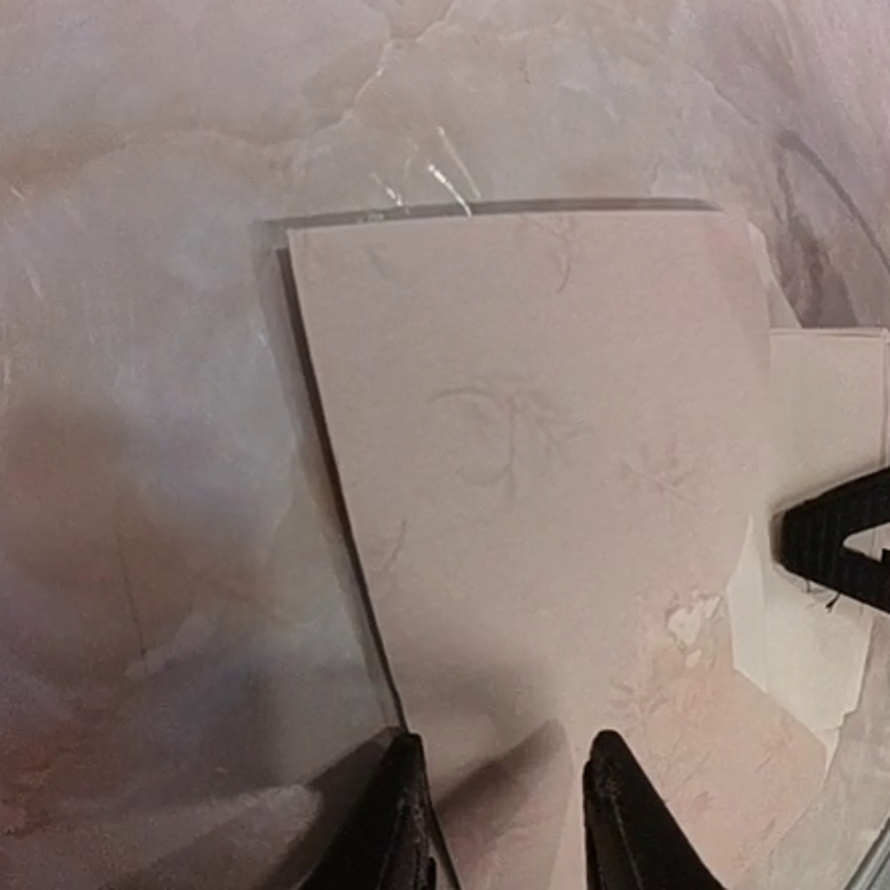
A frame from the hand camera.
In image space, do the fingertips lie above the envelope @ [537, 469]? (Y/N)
N.
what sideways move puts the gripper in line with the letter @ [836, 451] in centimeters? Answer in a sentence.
Relative to the jaws, the side-to-side position of the letter @ [836, 451] is 7.8 cm to the right.
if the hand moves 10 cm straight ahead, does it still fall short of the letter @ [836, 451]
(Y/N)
N
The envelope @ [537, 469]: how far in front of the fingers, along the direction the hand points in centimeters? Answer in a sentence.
Along the gripper's pointing direction, the envelope @ [537, 469] lies ahead of the fingertips by 3.6 cm.
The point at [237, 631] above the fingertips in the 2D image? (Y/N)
Y.
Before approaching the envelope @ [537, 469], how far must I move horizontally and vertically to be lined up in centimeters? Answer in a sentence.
You point straight at the envelope @ [537, 469] after moving 0.5 cm to the right and 2.8 cm up.
